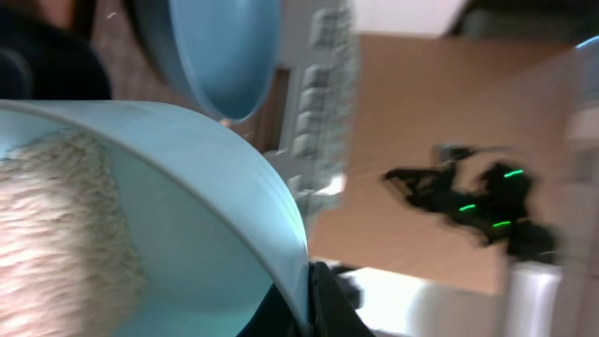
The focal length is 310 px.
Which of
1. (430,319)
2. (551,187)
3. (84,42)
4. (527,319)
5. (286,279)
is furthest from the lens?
(430,319)

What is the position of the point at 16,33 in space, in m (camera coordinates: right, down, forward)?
(-0.127, -0.061, 0.134)

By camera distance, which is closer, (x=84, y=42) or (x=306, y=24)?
(x=84, y=42)

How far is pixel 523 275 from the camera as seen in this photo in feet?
1.54

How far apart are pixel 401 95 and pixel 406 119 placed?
83 millimetres

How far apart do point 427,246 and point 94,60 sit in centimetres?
105.9

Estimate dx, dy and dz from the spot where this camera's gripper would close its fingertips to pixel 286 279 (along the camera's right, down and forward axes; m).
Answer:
(-0.002, -0.009, -0.028)

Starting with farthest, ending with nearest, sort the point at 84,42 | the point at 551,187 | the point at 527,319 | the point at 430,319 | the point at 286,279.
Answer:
1. the point at 430,319
2. the point at 551,187
3. the point at 527,319
4. the point at 84,42
5. the point at 286,279

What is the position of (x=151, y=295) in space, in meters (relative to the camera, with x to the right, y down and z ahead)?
(-0.070, 0.059, 0.140)

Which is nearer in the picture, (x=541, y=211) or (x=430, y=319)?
(x=541, y=211)

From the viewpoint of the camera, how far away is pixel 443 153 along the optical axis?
52.8cm

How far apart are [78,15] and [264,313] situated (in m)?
0.21

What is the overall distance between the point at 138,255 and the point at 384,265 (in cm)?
102.8

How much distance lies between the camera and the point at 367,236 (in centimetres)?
106.4

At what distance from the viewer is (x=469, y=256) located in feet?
3.23

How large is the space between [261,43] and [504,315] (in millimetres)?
558

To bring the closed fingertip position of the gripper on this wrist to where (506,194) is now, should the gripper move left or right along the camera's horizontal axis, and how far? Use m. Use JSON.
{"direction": "right", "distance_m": 0.329}

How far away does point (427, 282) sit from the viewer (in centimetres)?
102.2

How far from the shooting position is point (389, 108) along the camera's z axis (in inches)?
40.26

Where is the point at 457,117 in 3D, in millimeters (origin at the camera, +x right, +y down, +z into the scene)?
(501, -166, 974)

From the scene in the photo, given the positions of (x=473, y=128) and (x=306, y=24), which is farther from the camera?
(x=473, y=128)

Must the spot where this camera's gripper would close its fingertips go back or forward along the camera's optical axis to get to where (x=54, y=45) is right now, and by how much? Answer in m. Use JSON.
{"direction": "forward", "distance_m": 0.049}

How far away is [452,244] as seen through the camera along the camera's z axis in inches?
39.22

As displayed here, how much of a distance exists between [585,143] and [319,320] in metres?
2.02

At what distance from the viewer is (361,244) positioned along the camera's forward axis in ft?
3.51

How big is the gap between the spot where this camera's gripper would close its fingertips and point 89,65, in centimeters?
15.0

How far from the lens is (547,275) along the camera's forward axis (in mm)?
459
